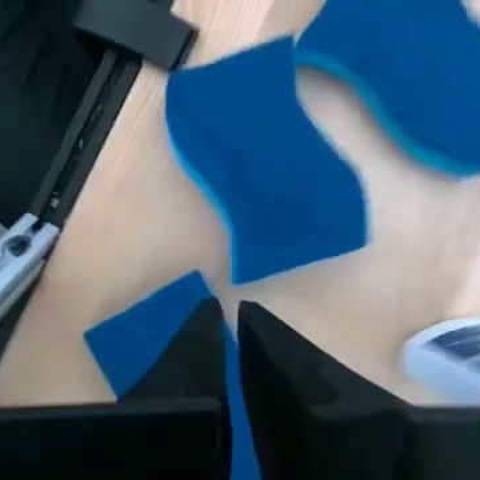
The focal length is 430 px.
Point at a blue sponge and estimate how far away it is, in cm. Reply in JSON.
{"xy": [276, 180], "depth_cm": 20.0}
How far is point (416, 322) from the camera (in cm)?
20.5
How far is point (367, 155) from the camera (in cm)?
20.8
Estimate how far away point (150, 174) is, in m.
0.218
